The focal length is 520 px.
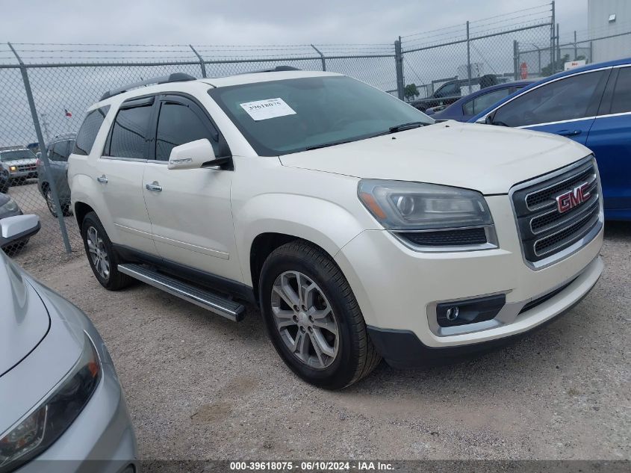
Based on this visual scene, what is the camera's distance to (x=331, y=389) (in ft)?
9.44

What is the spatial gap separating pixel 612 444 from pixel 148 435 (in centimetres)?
223

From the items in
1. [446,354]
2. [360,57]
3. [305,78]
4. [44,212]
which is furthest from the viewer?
[44,212]

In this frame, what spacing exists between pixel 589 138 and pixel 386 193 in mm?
3027

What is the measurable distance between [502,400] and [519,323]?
0.47 m

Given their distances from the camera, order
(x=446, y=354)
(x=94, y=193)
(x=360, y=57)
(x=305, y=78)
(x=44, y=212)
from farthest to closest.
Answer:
(x=44, y=212), (x=360, y=57), (x=94, y=193), (x=305, y=78), (x=446, y=354)

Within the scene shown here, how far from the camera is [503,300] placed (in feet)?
7.75

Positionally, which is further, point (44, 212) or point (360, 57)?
point (44, 212)

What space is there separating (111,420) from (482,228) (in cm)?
167

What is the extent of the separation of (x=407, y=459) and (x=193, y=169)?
7.04ft

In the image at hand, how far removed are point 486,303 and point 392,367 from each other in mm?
711

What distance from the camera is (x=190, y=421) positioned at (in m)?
2.86

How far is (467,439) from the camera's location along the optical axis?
2.38 metres

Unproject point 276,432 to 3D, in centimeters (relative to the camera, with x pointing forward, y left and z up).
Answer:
(263, 20, -98)

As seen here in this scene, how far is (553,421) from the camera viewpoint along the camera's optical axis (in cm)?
241

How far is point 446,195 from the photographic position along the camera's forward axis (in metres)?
2.37

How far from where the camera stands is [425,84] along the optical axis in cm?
1166

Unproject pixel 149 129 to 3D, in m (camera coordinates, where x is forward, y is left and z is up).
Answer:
(4.01, 1.27, 0.82)

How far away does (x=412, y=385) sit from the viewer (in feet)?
9.50

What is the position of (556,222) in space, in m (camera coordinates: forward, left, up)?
(2.55, -1.18, 0.07)

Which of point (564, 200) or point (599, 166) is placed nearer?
point (564, 200)

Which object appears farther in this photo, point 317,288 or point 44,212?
point 44,212

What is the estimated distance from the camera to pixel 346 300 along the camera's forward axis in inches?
99.3
